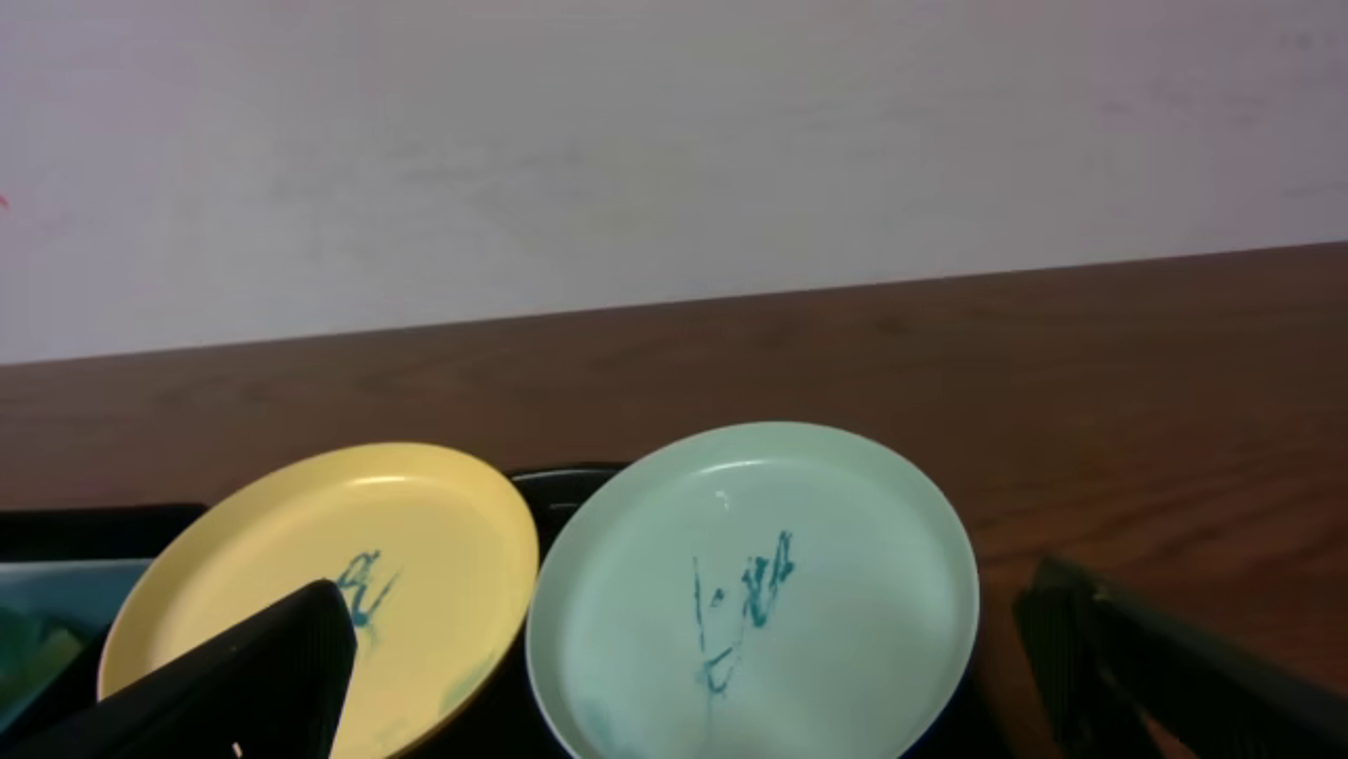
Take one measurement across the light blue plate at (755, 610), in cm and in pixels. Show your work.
Physical size ≈ 17.7 cm
Opposite edges: (536, 590), (976, 590)
Size in pixels = 976 - 536 = 440 px
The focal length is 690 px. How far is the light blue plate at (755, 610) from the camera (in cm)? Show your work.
Depth = focal length * physical size / size in pixels = 690 * 17.7 / 440 = 27.8 cm
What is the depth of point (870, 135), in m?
0.544
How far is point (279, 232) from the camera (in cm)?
60.0
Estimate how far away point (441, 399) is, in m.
0.517
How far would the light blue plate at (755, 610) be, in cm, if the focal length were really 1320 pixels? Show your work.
Depth = focal length * physical size / size in pixels = 1320 * 17.7 / 440 = 53.1 cm
